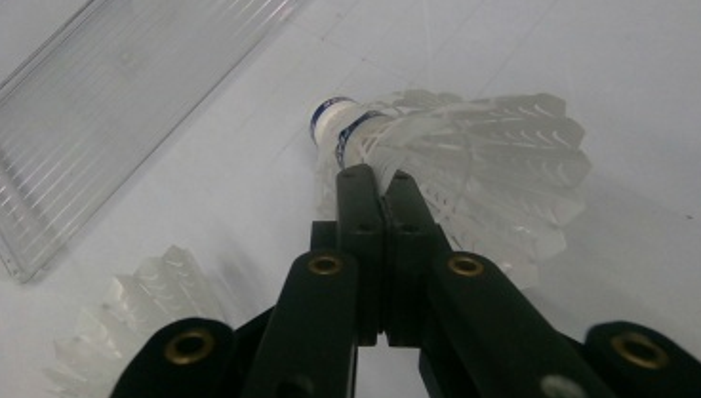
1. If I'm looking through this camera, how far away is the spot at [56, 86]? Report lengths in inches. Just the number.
10.5
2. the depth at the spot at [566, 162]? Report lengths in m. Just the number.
0.125
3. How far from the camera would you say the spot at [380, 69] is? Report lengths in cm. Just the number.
20.5
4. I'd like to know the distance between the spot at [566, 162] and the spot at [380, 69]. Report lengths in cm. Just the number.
10.8
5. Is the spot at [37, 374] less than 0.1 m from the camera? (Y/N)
N
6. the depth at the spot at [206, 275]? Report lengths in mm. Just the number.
185
